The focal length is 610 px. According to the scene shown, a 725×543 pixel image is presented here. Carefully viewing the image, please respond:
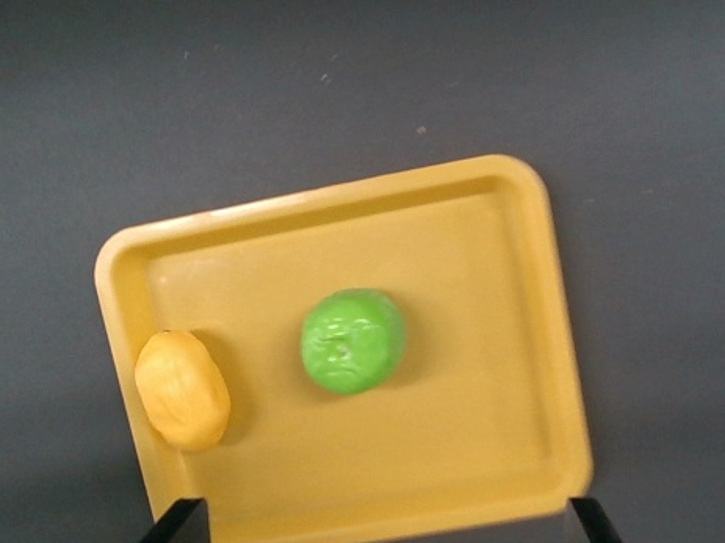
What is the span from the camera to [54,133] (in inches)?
18.84

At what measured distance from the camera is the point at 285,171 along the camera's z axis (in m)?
0.458

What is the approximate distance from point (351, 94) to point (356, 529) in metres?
0.320

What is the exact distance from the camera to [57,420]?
0.489 metres

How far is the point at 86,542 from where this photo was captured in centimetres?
49.1

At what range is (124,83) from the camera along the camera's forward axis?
470 millimetres

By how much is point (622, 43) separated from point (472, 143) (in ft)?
0.417

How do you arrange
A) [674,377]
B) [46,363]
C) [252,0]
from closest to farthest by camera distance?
[674,377]
[252,0]
[46,363]

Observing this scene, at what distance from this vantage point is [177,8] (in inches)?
18.21

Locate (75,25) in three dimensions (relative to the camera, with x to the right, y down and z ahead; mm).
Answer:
(-209, -180, 473)

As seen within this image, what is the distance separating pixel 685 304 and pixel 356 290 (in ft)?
0.791

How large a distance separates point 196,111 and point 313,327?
0.619 ft

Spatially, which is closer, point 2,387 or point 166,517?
point 166,517

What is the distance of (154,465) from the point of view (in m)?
0.456

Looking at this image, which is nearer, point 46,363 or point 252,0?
point 252,0

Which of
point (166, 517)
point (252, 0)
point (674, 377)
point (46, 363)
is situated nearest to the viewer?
point (166, 517)

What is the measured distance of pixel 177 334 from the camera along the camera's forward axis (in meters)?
0.435

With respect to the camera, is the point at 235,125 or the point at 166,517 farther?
the point at 235,125

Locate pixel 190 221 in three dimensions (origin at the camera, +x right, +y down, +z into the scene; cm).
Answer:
(-12.1, -3.5, 44.5)

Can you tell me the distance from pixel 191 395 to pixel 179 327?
0.071m

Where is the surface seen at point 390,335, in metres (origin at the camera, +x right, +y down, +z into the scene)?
(0.019, 0.043, 0.401)

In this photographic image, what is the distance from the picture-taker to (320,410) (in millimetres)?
461

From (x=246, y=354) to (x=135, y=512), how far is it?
15.9 cm
